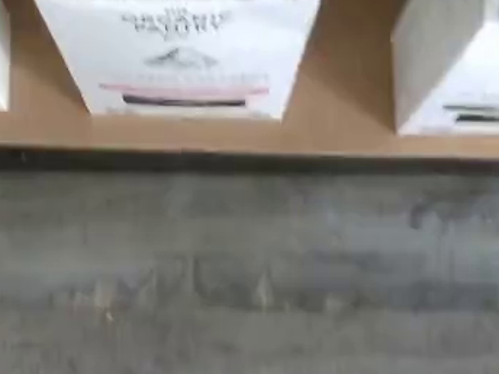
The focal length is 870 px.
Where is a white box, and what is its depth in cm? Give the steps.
Location: (179, 7)
Endpoints: (41, 10), (316, 10)
Span in pixels = 316 − 41 = 275 px
True span ≈ 11.8 cm
Depth = focal length × true span ÷ span in pixels = 870 × 11.8 ÷ 275 = 37.3 cm
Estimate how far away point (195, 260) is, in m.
0.601
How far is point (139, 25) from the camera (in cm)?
38.9
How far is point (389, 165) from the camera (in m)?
0.609
